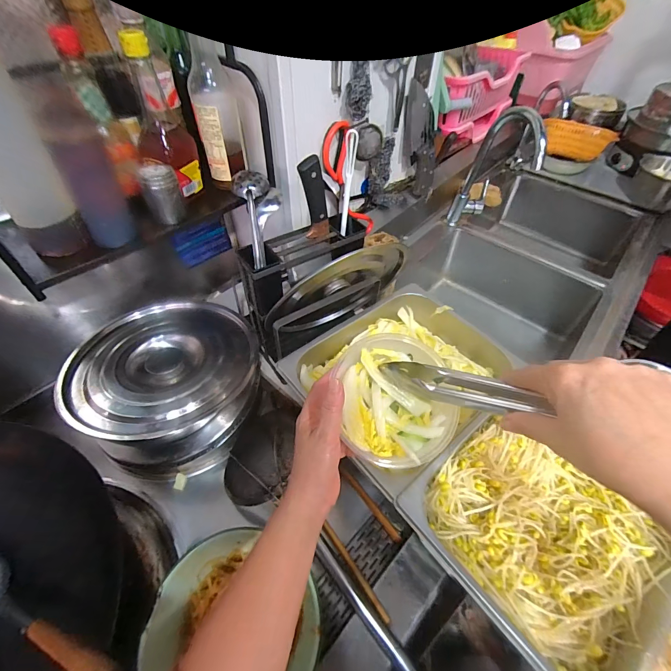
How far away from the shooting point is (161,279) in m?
0.724

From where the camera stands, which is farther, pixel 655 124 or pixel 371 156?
pixel 655 124

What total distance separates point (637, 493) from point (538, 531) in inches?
11.37

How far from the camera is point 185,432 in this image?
56.2 cm

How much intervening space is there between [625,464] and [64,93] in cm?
66.8

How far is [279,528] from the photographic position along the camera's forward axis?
309 mm

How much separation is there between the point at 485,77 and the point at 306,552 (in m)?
1.173

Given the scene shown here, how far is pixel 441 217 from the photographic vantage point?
103.9cm

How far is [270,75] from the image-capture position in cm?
51.1

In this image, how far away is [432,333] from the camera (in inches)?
26.25

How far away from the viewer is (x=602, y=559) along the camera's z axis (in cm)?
40.5

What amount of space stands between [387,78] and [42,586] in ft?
3.111

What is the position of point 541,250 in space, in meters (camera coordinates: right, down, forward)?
(0.757, -0.314, 1.284)

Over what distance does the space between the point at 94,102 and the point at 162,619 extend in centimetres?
65.5

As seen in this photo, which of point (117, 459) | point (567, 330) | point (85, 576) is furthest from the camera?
point (567, 330)

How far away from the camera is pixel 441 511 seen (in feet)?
1.427

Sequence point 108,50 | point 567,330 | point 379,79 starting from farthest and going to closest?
point 567,330 > point 379,79 > point 108,50

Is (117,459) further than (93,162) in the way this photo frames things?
Yes

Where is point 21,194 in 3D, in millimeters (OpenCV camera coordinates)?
(-380, -171, 423)

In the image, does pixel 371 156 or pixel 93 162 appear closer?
pixel 93 162

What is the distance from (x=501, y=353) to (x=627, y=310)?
1.571 ft

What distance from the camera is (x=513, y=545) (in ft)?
1.325

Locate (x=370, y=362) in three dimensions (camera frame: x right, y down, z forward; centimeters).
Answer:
(4.0, 3.1, 40.0)
